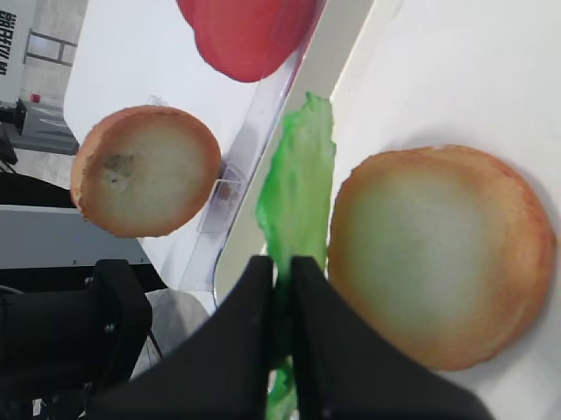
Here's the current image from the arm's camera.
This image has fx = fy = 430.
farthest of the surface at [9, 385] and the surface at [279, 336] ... the surface at [9, 385]
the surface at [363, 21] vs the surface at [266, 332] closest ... the surface at [266, 332]
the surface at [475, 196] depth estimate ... 167mm
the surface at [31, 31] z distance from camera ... 2200mm
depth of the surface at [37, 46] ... 2282mm
